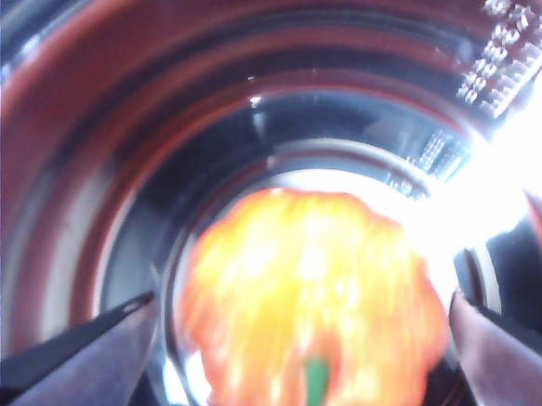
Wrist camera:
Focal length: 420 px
Teleop question: on the wrist feed, do I drive up or down to aim at the pumpkin at 304,276?
up
